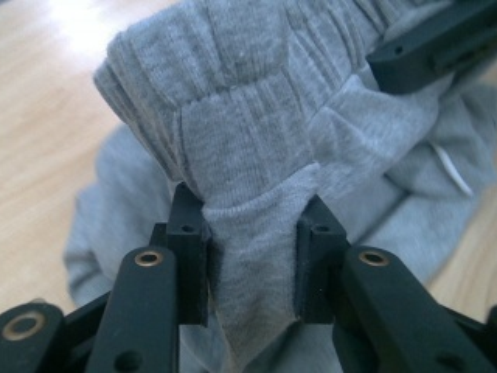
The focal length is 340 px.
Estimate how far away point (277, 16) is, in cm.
8.7
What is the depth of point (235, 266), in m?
0.09
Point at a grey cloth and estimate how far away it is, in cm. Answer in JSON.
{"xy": [235, 81], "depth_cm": 8.4}
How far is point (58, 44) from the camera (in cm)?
28.8
